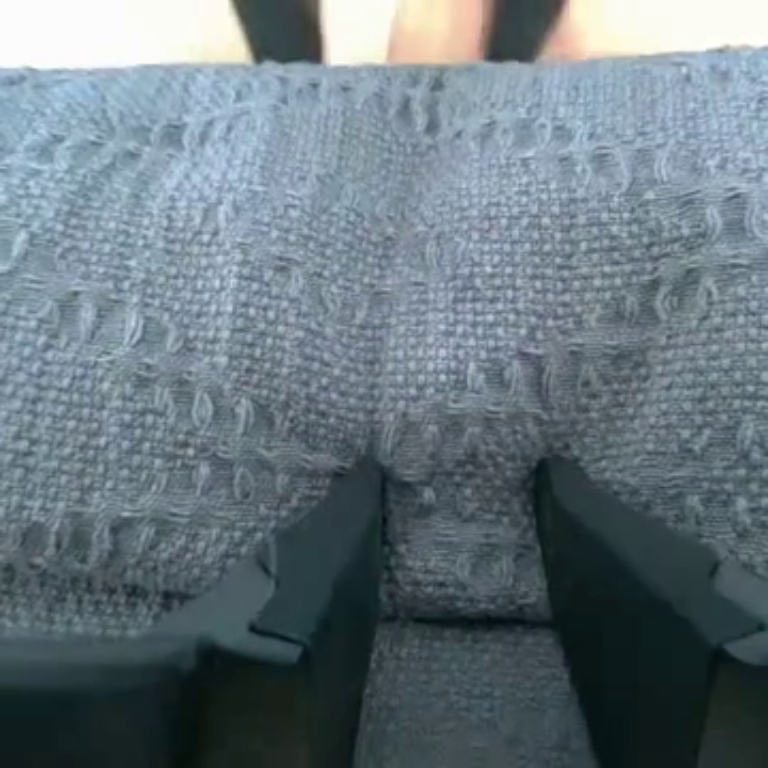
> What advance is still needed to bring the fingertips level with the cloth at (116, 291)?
1.1 cm
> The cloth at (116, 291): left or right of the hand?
left
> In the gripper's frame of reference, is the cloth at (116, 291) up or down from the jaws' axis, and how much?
3.3 cm up
